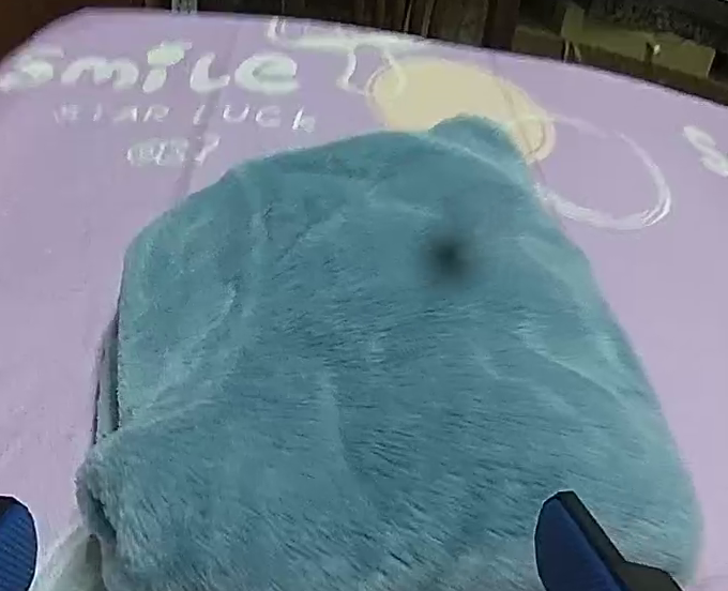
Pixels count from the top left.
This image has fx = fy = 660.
- Tell me the distance between the camera and the spot at pixel (x=109, y=4). In inches, please. Just the number.
= 40.3
- Tell me if the spot at pixel (x=20, y=417) is nearer to the camera than 20 inches.
= Yep.
- Which has the lower depth value, the spot at pixel (x=10, y=365) or the spot at pixel (x=597, y=509)?
= spot at pixel (x=597, y=509)
- Which is closer: the spot at pixel (x=348, y=12), the spot at pixel (x=182, y=140)?
= spot at pixel (x=182, y=140)
- Using depth, how far is the spot at pixel (x=348, y=12) from the spot at pixel (x=20, y=417)? In inches, please. Just the number.
= 35.2
- Depth reading at the spot at pixel (x=272, y=465)? In inches, please. Just the number.
= 6.8
